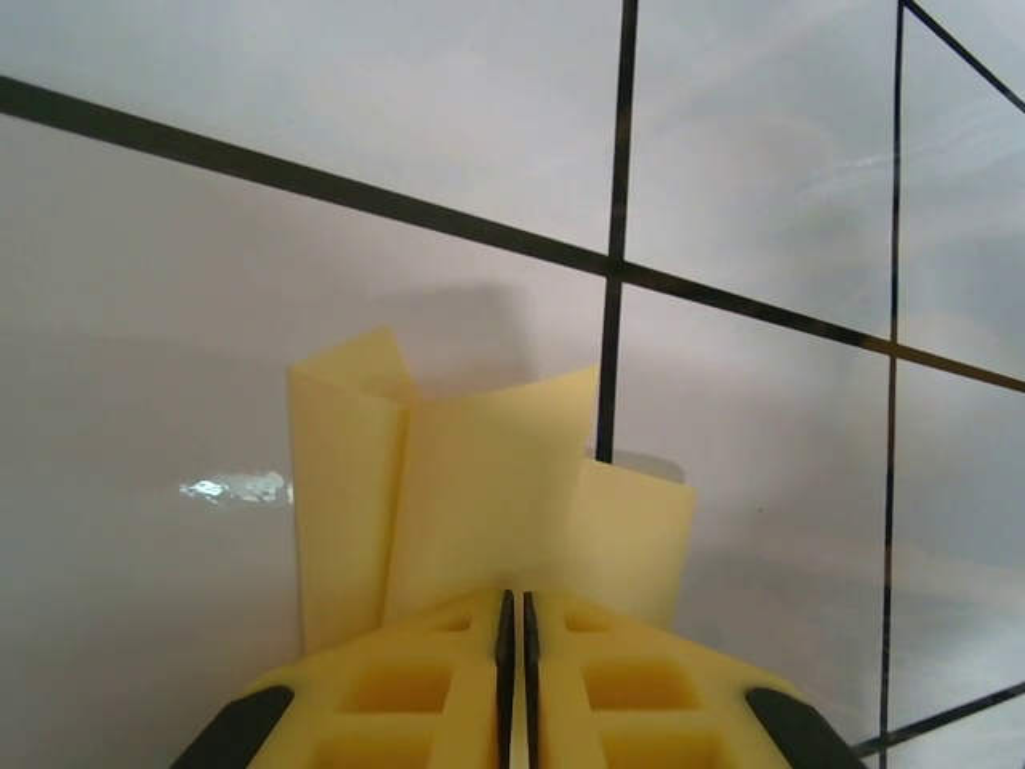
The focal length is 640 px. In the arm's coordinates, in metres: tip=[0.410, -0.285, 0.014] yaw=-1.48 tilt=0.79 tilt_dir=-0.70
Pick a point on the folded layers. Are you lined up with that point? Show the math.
Folded layers: at (481, 497)
Spot straight below the gripper: (501, 612)
Gap right in the picture ≈ -0.005 m
Gap up in the picture ≈ 0.019 m
Picture right, in the arm's axes = (cos(yaw), sin(yaw)) = (cos(-1.48), sin(-1.48)) = (0.091, -0.996)
Picture up, in the arm's axes = (-sin(yaw), cos(yaw)) = (0.996, 0.091)
Move = gap right × picture right + gap up × picture up = -0.005 × (0.091, -0.996) + 0.019 × (0.996, 0.091) = (0.018, 0.007) m
New position = tip + move = (0.410, -0.285) + (0.018, 0.007) = (0.428, -0.278) m
Distance to move = √(0.018² + 0.007²) = 0.019 m
Lined up (within 0.02 m)? 0.019 < 0.02, so yes
